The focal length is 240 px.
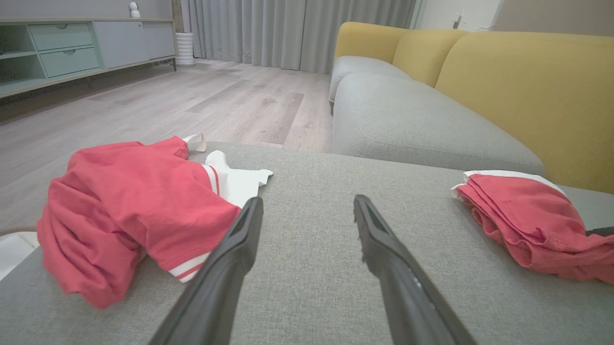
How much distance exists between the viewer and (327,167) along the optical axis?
15.25 inches

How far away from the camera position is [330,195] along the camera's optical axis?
1.024ft

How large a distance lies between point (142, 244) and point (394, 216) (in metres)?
0.261

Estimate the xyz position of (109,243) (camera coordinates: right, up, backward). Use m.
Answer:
(-0.145, -0.045, -0.167)

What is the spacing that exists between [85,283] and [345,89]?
4.130ft

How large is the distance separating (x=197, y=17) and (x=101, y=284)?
4237 mm

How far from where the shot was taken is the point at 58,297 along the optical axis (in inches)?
7.10

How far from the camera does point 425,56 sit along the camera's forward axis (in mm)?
1641

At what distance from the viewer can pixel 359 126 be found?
0.710m

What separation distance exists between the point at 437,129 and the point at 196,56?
401.0cm

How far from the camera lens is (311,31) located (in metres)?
3.287

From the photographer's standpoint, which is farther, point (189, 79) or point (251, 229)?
point (189, 79)

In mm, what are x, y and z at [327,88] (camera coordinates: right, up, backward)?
(233, 1067, -2643)

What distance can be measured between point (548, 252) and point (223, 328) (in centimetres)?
28.0

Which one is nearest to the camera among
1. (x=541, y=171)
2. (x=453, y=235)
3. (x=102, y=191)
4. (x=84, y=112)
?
(x=102, y=191)

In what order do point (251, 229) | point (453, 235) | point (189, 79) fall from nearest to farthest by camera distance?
point (251, 229)
point (453, 235)
point (189, 79)

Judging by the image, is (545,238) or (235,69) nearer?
(545,238)

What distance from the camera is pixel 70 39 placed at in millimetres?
1428

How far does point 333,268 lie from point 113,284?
0.175 m

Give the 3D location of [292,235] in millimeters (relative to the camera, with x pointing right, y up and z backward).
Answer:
(-15, -56, -248)

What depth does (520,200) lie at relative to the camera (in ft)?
0.832

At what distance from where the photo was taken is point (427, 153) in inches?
24.20
